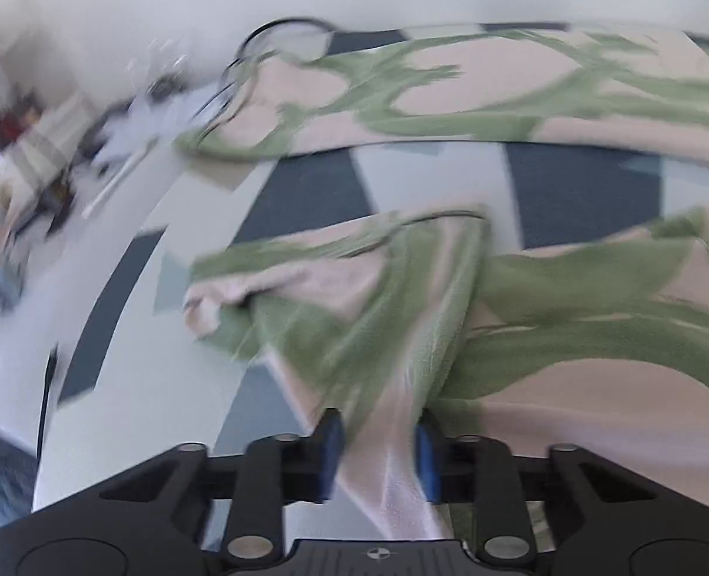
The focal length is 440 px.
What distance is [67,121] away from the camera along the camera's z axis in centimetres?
53.8

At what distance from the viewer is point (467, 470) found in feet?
0.30

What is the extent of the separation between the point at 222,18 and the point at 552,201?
0.49 meters

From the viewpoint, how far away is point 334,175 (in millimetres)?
300

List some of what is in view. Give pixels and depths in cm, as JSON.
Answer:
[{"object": "pink-and-green brushstroke-print knit trousers", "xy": [581, 337], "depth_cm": 17.0}]

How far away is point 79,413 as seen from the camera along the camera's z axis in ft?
0.72

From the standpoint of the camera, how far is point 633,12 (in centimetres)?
36.9

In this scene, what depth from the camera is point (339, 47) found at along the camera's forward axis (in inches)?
18.13

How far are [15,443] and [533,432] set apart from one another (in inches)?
12.02

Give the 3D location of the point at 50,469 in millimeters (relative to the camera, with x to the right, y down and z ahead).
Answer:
(-185, 104, 200)

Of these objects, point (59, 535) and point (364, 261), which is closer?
point (59, 535)

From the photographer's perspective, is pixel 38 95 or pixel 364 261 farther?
pixel 38 95

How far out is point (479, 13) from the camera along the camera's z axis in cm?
43.7

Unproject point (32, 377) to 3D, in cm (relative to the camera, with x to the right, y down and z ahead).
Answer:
(-22.2, 5.7, 23.7)

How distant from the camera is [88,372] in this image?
234 millimetres

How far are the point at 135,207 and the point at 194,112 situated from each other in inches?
8.41

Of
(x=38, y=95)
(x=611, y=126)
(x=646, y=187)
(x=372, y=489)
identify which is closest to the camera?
(x=372, y=489)

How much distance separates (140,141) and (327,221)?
13.90 inches
